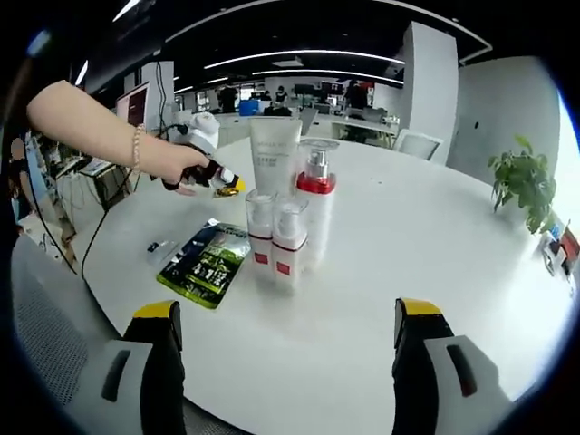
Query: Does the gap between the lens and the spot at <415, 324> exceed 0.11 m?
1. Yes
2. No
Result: 2.
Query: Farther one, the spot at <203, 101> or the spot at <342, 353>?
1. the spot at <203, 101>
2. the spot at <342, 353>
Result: 1.
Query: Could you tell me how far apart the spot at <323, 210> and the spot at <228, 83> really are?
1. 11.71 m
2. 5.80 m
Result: 2.
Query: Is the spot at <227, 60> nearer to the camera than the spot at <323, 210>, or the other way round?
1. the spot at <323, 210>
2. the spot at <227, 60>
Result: 1.
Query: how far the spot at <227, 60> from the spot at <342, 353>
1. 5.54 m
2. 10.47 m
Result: 1.
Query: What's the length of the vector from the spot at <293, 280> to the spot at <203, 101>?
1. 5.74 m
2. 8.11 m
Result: 1.
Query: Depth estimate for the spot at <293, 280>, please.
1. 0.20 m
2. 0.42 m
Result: 1.
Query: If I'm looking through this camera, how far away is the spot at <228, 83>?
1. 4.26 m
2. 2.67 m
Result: 1.
